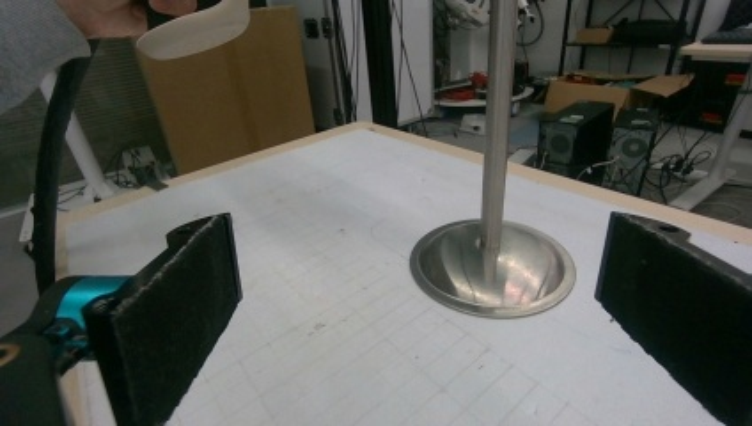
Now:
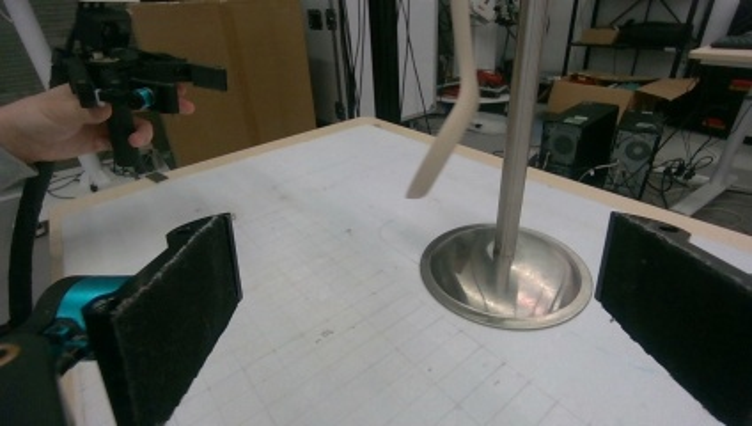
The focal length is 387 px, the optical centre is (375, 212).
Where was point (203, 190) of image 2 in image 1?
[201, 196]
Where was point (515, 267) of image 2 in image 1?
[501, 258]
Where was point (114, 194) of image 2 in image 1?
[116, 203]
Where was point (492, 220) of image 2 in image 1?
[478, 215]
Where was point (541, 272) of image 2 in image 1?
[526, 263]
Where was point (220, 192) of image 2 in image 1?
[218, 198]
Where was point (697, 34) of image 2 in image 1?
[691, 31]
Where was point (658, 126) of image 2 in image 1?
[654, 123]
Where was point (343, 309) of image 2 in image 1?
[335, 304]
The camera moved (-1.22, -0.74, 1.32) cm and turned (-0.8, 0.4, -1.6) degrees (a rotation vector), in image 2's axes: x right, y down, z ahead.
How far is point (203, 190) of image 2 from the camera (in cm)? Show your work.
Match in image 1: (201, 196)
Lens distortion: small
With the camera's turn undone = (201, 196) rotated by (0.8, -0.4, 1.6) degrees = (198, 186)
Parallax in x = 198 − 203 = -5 px, too small to triangulate
Depth by eye ≈ 53.6 cm
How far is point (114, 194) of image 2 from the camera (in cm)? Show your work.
Match in image 1: (116, 203)
Lens distortion: small
With the camera's turn undone = (116, 203) rotated by (0.8, -0.4, 1.6) degrees = (112, 190)
Parallax in y = 190 − 194 = -4 px, too small to triangulate
Depth by eye ≈ 54.9 cm
